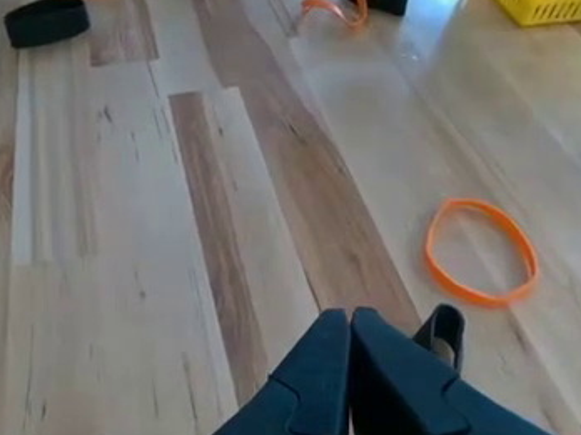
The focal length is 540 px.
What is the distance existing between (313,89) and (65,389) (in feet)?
0.746

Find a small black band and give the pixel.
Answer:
(438, 330)

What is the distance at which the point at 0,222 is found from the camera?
10.56 inches

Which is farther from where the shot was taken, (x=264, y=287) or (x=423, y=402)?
(x=264, y=287)

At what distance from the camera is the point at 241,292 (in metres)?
0.247

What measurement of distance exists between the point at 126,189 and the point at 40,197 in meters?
0.043

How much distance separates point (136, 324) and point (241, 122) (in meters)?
0.141

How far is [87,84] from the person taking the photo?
0.343m

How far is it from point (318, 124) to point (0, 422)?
222mm

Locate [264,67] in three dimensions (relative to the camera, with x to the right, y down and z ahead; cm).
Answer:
(-1.7, -9.9, 36.2)

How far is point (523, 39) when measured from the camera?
40.0 centimetres

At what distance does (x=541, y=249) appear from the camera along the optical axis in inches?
10.72

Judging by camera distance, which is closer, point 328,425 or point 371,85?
point 328,425

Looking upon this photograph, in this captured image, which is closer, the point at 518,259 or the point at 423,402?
the point at 423,402

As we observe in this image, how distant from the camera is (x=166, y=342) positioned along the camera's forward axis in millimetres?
230

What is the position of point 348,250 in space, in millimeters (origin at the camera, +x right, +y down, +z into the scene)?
(29, 17, 266)

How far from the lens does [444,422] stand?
61 mm

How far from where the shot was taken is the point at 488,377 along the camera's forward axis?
0.225 metres
